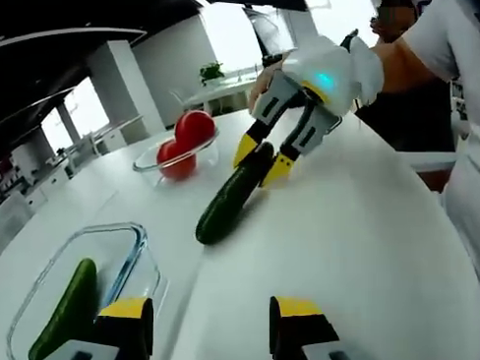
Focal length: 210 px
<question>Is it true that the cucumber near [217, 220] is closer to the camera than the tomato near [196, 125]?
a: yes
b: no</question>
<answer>a</answer>
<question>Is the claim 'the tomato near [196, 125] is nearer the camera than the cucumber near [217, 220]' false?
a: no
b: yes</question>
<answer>b</answer>
